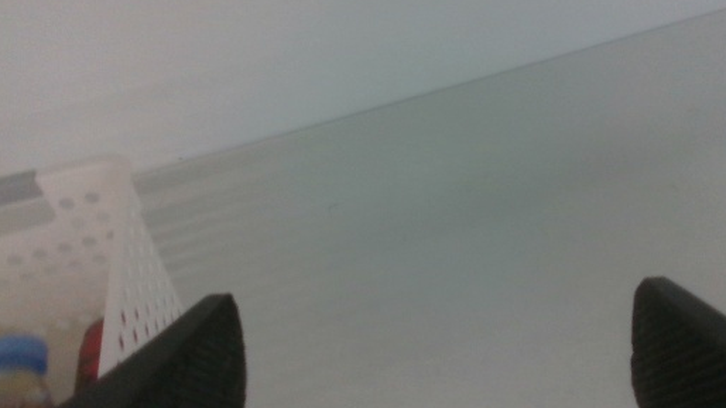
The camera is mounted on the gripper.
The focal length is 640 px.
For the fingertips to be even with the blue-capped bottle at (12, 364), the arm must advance 18.2cm.
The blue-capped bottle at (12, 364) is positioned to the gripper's left.
